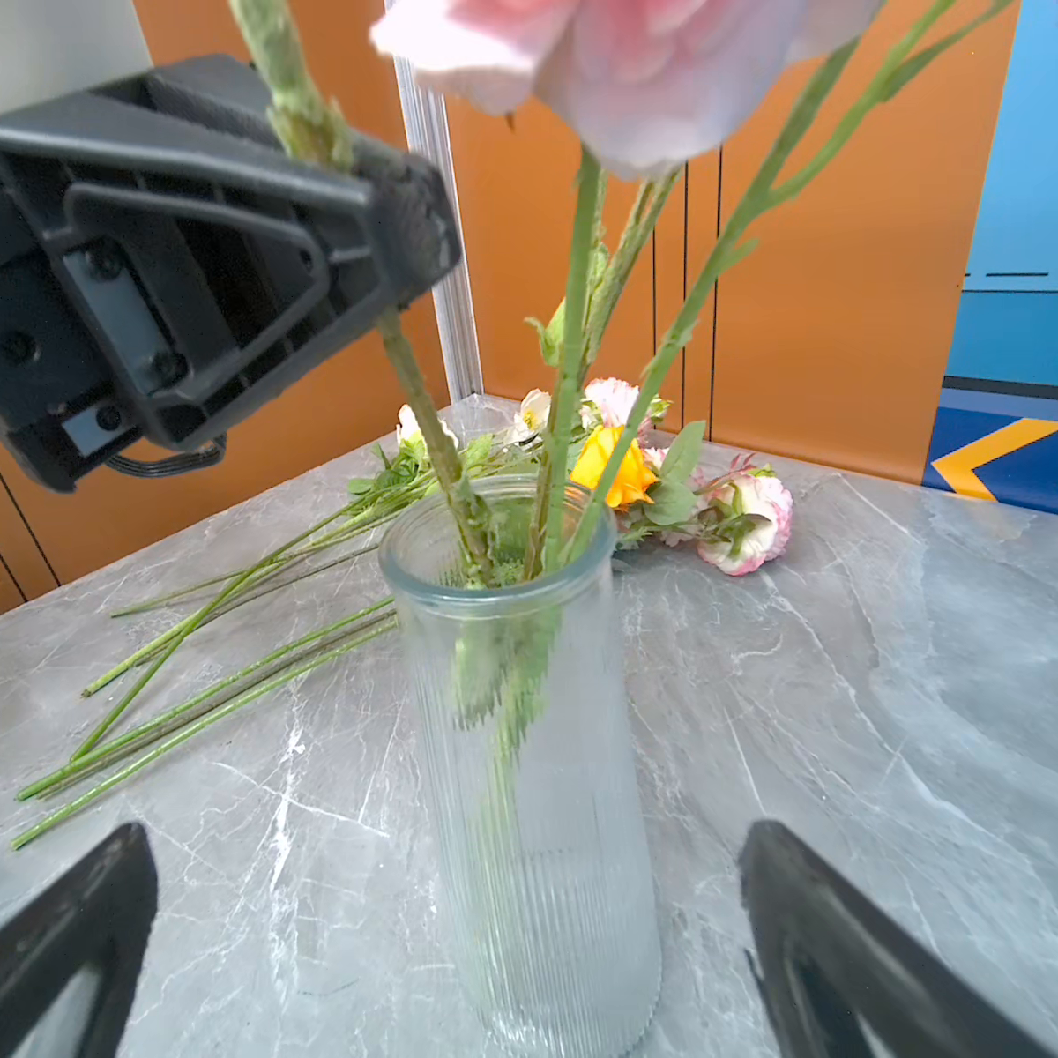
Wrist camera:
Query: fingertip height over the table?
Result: I'd estimate 19.7 centimeters.
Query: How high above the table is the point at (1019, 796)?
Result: Its height is 0.0 centimeters.
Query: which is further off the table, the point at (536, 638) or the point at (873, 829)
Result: It's the point at (536, 638).
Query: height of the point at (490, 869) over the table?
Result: Its height is 10.2 centimeters.
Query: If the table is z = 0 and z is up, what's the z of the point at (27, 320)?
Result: It's 27.5 centimeters up.
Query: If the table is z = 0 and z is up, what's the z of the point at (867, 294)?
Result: It's 13.8 centimeters up.
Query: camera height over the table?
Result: It's 28.4 centimeters up.
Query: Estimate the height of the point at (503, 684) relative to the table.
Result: Its height is 17.1 centimeters.
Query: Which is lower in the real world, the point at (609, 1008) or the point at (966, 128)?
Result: It's the point at (609, 1008).
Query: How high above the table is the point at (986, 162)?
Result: It's 22.6 centimeters up.
